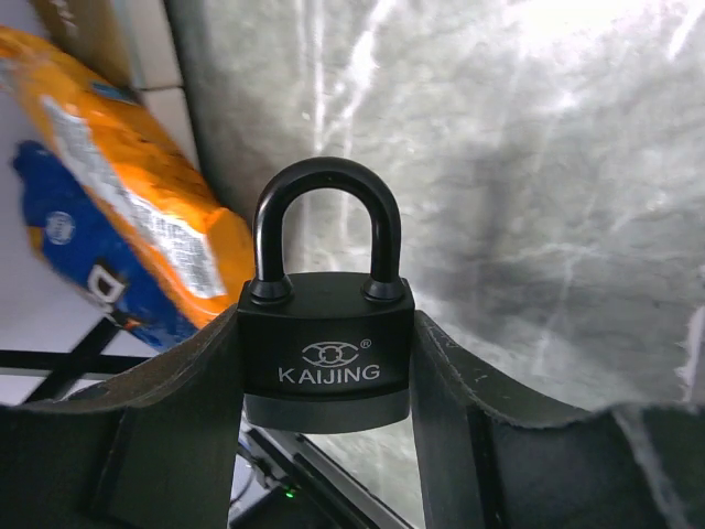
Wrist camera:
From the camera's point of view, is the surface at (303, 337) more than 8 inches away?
No.
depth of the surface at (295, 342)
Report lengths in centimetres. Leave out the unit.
12.7
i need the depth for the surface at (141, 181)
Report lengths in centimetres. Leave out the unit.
20.5
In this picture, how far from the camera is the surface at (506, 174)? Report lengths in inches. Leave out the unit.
5.3
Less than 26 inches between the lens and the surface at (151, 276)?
Yes.
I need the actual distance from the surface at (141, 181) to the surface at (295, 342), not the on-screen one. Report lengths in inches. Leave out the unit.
5.2
